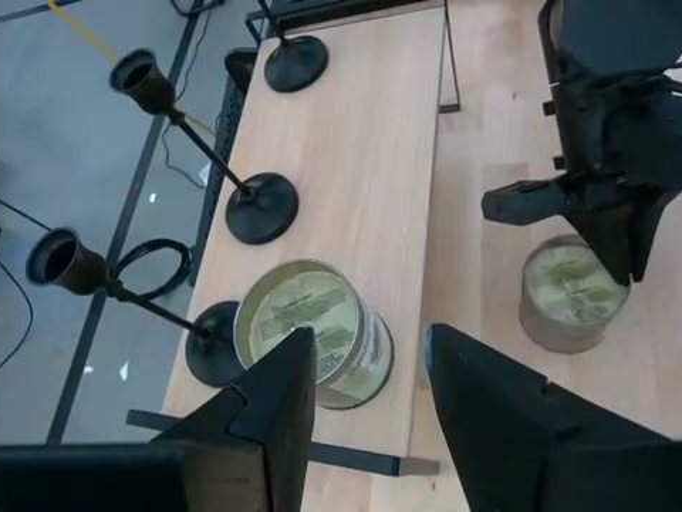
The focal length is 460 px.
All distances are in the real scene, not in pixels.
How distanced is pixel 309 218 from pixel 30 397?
1.73 metres

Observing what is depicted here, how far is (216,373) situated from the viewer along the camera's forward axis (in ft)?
1.15

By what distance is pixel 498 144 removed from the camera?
0.53 meters

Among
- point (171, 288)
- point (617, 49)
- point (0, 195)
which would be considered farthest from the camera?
point (0, 195)

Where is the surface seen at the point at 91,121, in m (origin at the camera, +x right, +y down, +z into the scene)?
(-1.226, -0.659, 2.206)

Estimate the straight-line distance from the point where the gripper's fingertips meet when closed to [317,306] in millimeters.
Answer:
171

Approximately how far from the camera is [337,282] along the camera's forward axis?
0.913 ft

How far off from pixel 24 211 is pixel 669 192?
8.089 ft

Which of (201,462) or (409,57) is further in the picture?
(409,57)

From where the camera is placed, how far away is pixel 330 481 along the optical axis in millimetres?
440

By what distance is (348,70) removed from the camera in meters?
0.45

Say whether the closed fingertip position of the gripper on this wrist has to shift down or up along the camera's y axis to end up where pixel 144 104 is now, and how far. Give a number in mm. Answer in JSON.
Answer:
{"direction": "up", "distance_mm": 113}

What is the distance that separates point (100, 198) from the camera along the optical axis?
194.8 cm

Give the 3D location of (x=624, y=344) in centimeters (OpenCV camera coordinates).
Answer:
(25.0, 7.9, 41.2)

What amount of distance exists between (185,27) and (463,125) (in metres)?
2.19

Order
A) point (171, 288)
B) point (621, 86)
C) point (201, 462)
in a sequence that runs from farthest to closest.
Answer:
point (171, 288) → point (621, 86) → point (201, 462)

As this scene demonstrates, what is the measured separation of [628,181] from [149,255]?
1661 mm

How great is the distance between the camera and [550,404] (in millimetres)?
67

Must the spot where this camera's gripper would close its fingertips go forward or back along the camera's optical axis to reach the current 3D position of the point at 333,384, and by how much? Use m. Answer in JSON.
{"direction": "forward", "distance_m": 0.146}

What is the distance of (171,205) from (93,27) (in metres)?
1.54

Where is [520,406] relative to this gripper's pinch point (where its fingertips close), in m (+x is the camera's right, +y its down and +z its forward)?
(0.020, 0.002, -0.043)

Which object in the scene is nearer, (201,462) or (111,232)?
(201,462)

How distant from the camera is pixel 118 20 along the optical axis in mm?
2516

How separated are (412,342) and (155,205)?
1.72 meters

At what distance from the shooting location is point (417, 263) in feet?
1.13

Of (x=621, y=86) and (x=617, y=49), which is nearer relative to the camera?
(x=617, y=49)

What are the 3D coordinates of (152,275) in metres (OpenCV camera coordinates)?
(-0.690, 0.071, 1.655)
